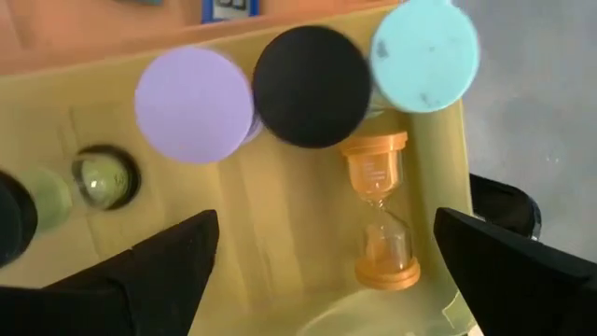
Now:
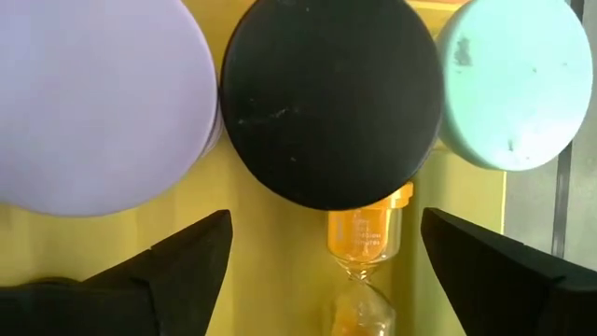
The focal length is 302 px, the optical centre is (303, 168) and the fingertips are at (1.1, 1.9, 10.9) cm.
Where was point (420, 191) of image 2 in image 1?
[416, 136]
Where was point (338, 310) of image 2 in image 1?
[369, 237]
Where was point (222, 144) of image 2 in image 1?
[267, 130]
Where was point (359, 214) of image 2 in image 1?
[366, 159]
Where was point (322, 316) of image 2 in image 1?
[358, 242]
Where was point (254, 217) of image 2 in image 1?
[298, 176]
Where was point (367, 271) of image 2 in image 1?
[382, 200]
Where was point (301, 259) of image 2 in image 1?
[336, 199]
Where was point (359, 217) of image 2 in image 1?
[367, 161]
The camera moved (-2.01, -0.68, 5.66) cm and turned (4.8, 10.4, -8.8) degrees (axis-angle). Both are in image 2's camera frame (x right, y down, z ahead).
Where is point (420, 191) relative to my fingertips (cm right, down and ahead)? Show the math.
Same point in image 1: (416, 136)
Lens distortion: small
With the camera's turn undone = (416, 136) rotated by (-4.8, -10.4, 8.8) degrees = (358, 175)
Parallax in x = 358 - 420 = -62 px
Pixels from centre = 358 - 303 = 55 px
Depth = (focal length * move right - pixels from centre * move ahead) / parallax = (302 * (-2.01) - 55 * 5.66) / (-62) = (-607.02 - 311.3) / (-62) = -918.32 / (-62) = 14.8 cm
Right of the camera = (x - centre x) * depth / focal length = (420 - 303) * 14.8 / 302 = 5.7 cm
Down from the camera = (y - centre y) * depth / focal length = (191 - 168) * 14.8 / 302 = 1.1 cm
Offset = (right, down, depth) - fingertips = (5.7, 1.1, 14.8) - (1.1, 1.9, 10.9) = (4.6, -0.8, 3.9) cm
If I closed now, would that point be between the fingertips? no
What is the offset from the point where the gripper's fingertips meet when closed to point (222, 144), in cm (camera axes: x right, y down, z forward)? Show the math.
Same point in image 1: (267, 130)
Lens distortion: small
With the camera's turn undone = (267, 130) rotated by (-4.8, -10.4, 8.8) degrees = (215, 145)
Parallax in x = 215 - 222 = -7 px, too small to triangulate
Depth by eye: about 14.9 cm
Right of the camera = (x - centre x) * depth / focal length = (222 - 303) * 14.9 / 302 = -4.0 cm
Down from the camera = (y - centre y) * depth / focal length = (144 - 168) * 14.9 / 302 = -1.2 cm
Offset = (right, down, depth) - fingertips = (-4.0, -1.2, 14.9) - (1.1, 1.9, 10.9) = (-5.1, -3.1, 4.0) cm
If I closed now, would that point be between the fingertips? no
